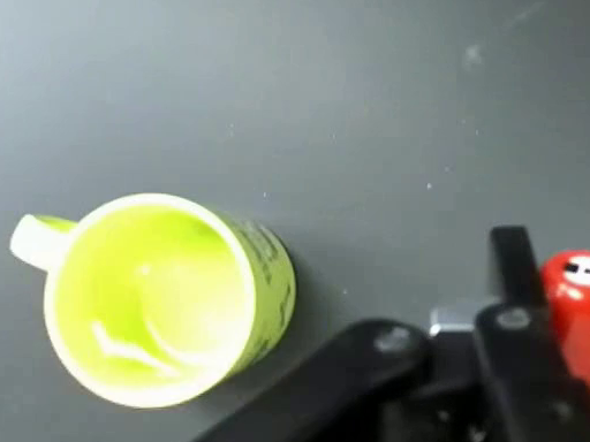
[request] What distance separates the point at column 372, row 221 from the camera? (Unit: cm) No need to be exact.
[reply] That's 44 centimetres.
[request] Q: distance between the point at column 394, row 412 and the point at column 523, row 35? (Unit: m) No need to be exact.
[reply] The distance is about 0.35 metres.
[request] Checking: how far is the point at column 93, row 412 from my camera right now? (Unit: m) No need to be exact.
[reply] 0.46 metres from the camera.
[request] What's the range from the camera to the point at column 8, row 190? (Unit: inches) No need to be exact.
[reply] I'd estimate 19 inches.
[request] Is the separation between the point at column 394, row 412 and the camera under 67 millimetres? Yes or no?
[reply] no
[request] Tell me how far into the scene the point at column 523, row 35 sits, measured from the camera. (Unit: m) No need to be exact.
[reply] It's 0.43 metres away.
